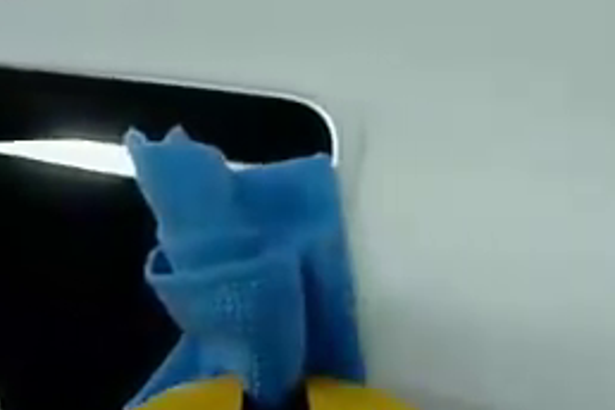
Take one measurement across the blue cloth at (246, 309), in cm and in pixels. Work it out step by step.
Actual size: about 4.8 cm
Opposite edges: (243, 171), (248, 393)
Size in pixels = sqrt((248 - 243)^2 + (393 - 171)^2) = 222 px
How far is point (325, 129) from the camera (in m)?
0.145
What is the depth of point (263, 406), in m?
0.097
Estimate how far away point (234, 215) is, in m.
0.103
